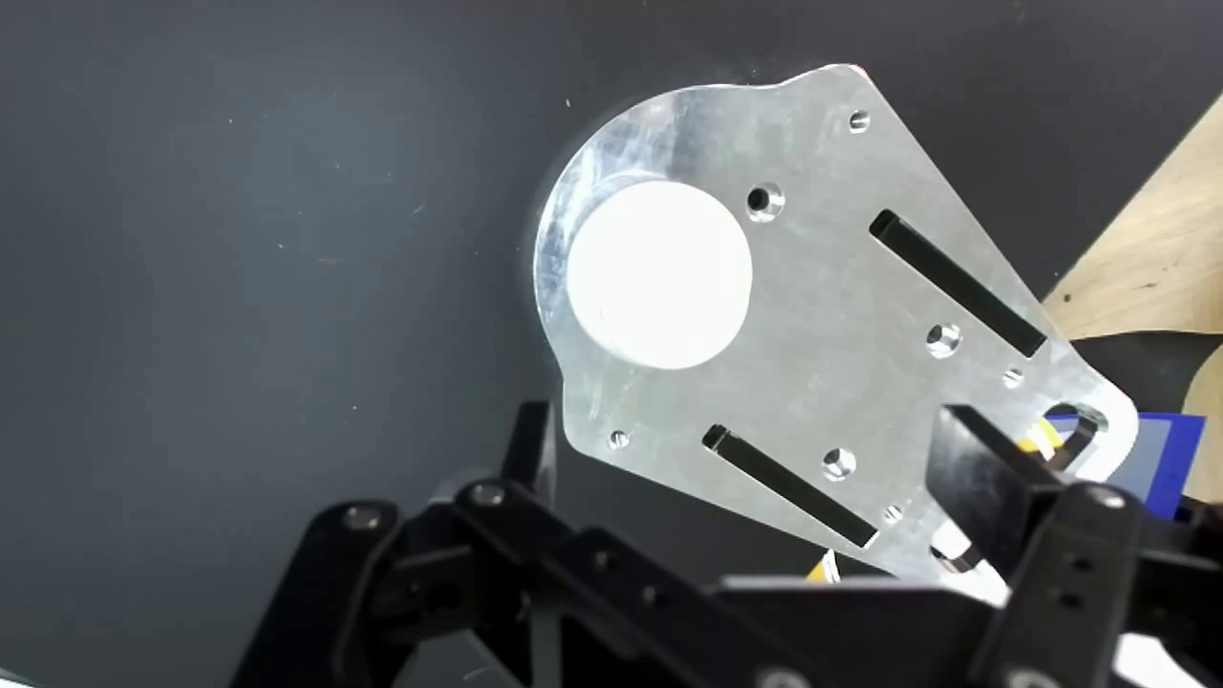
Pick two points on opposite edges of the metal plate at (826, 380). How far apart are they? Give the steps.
Actual span: about 17.5 cm
Edges: (640, 475), (967, 210)
Apparent span = sqrt((967 - 640)^2 + (475 - 210)^2) = 421 px
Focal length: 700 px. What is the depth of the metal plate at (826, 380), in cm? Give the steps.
Depth = focal length * actual span / apparent span = 700 * 17.5 / 421 = 29.1 cm
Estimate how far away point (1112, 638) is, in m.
0.08
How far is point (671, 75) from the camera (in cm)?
28.1
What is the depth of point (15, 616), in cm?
32.9
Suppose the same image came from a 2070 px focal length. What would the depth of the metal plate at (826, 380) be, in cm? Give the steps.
Depth = focal length * actual span / apparent span = 2070 * 17.5 / 421 = 86.0 cm
